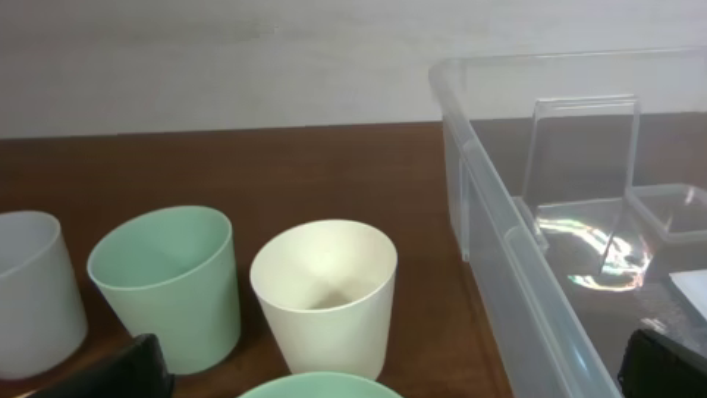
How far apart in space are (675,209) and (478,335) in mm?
244

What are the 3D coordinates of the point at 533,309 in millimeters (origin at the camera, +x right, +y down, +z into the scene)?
(63, 38, 162)

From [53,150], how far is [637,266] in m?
0.666

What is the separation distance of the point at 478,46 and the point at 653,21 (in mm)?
215

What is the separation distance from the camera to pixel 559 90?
38.4 centimetres

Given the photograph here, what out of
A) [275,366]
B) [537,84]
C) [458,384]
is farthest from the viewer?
[537,84]

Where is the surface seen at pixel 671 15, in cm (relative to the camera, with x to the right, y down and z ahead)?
(38.7, -22.4, 53.6)

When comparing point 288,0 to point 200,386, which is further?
point 288,0

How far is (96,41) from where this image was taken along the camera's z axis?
0.603 meters

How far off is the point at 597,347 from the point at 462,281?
0.342ft

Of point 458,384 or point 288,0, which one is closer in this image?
point 458,384

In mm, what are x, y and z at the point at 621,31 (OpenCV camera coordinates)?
(330, -206, 550)

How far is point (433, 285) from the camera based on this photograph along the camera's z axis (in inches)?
14.14

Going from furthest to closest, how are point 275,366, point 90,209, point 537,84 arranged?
1. point 90,209
2. point 537,84
3. point 275,366

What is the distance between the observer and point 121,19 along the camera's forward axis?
58.8 cm

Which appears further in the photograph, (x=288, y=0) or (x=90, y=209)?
(x=288, y=0)

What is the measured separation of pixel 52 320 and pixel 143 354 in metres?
0.262

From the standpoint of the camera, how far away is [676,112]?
389mm

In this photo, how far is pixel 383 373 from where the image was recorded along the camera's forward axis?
29.7 centimetres

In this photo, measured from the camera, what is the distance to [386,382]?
29.1 cm

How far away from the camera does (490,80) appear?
38.2 cm

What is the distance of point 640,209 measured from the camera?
1.344 feet

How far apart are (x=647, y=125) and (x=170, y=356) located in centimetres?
41.1
